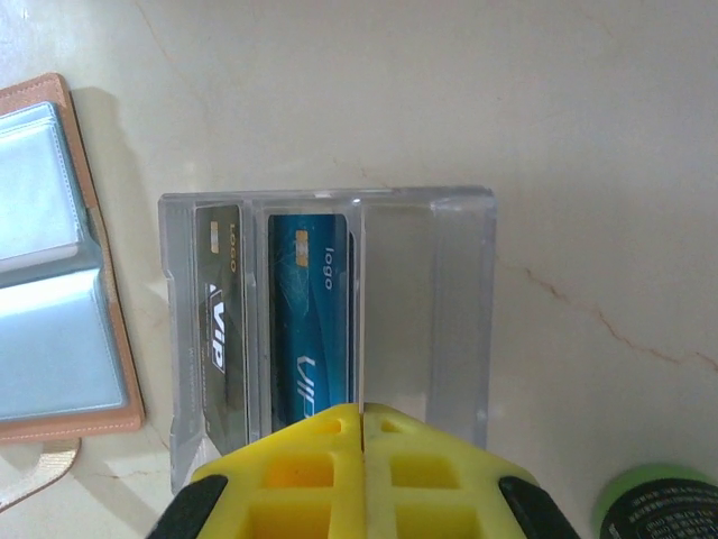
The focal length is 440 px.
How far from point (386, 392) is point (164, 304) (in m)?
0.102

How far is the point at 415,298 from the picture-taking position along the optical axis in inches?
6.60

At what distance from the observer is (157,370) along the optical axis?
196 millimetres

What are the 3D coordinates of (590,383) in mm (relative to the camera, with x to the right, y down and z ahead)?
(84, 41, 158)

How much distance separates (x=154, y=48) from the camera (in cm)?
18.0

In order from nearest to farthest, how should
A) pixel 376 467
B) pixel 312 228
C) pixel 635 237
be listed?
pixel 376 467
pixel 312 228
pixel 635 237

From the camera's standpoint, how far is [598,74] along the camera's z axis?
0.147 m

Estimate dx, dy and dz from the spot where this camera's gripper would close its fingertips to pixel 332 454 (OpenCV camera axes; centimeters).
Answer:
(-0.5, -0.4, -2.4)

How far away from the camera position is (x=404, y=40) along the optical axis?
0.159 metres

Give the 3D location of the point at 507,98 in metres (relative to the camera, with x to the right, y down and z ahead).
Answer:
(0.053, -0.060, 0.154)

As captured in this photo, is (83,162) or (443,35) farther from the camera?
(83,162)

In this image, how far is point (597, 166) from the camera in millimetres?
150

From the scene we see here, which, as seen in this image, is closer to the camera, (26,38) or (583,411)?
(583,411)

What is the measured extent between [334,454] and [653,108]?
15.1cm

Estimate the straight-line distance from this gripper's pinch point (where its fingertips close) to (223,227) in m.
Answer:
0.084

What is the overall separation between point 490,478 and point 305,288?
7.7 centimetres

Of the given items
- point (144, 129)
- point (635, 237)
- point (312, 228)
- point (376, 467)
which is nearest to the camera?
point (376, 467)

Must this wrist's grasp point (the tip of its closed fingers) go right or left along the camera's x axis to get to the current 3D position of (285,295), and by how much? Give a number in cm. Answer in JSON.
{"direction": "left", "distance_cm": 2.3}

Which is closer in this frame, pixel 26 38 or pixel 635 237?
pixel 635 237

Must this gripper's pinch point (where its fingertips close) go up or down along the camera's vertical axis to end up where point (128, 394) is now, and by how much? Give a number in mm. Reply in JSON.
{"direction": "down", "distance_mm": 23}

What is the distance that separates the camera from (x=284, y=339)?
0.443ft

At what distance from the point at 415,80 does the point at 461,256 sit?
2.61 inches

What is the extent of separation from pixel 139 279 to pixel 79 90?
0.086m

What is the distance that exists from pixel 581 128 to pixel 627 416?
0.103 meters

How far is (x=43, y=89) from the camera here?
7.54 inches

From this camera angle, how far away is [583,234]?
15.3cm

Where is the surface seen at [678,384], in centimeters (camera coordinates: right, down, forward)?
(11.2, 4.0, 15.2)
